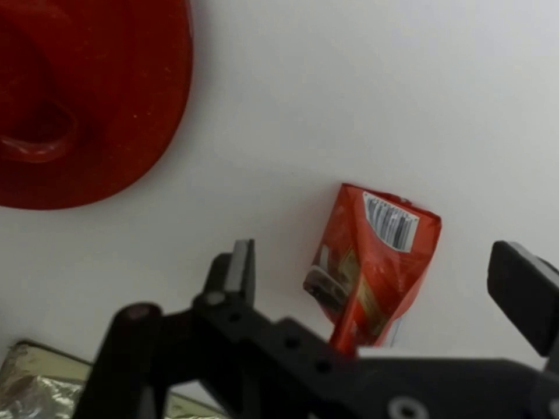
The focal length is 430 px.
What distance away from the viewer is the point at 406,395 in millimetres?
74

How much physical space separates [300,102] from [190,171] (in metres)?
0.092

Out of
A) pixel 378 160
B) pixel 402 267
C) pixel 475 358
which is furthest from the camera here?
pixel 378 160

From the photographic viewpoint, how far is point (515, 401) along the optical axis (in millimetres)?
83

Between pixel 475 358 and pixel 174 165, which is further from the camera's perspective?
pixel 174 165

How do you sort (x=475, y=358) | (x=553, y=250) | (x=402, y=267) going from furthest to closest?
(x=553, y=250) > (x=402, y=267) > (x=475, y=358)

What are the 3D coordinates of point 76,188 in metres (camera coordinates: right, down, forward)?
(-0.137, -0.014, 0.292)

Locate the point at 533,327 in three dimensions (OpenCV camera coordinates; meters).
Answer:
(0.079, 0.037, 0.131)

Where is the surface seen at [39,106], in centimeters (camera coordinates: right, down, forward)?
(-14.0, -6.0, 25.3)

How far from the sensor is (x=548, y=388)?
7.5 centimetres

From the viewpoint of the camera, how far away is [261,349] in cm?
9.0

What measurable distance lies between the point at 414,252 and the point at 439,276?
82 mm

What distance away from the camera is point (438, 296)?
33.7 centimetres

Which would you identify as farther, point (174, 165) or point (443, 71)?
point (174, 165)

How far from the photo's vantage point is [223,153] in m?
0.286

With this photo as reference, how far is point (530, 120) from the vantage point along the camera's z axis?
0.818ft

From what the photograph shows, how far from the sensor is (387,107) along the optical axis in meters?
0.255

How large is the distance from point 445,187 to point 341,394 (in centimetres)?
23.3

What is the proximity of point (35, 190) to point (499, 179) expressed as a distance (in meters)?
0.310

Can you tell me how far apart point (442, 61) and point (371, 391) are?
0.696 feet

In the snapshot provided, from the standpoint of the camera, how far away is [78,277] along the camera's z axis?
0.374 metres

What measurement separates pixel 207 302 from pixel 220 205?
20.1 cm

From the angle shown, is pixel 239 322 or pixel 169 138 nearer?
pixel 239 322
